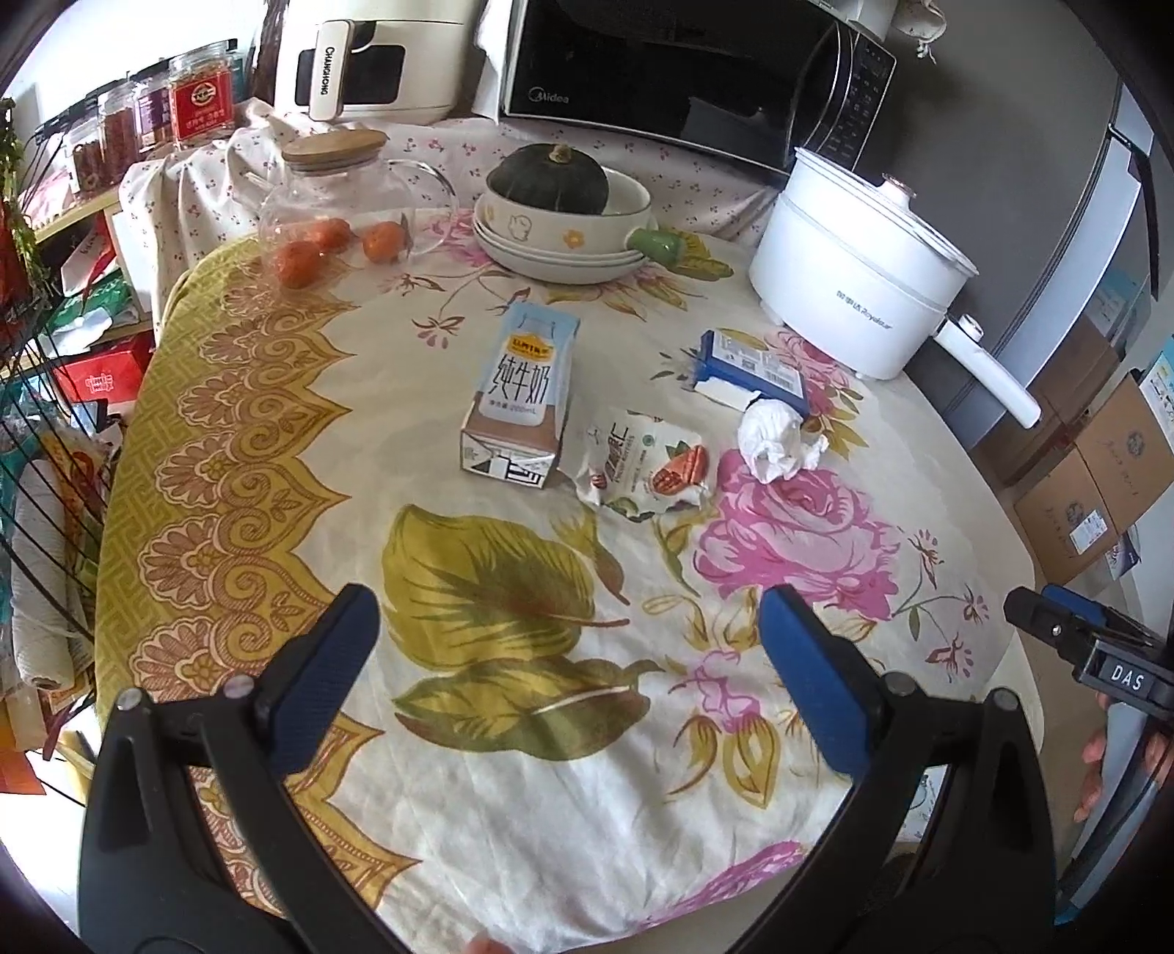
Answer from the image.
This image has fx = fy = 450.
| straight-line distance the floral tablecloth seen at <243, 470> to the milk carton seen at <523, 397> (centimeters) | 16.9 |
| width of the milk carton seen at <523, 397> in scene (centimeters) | 4.7 |
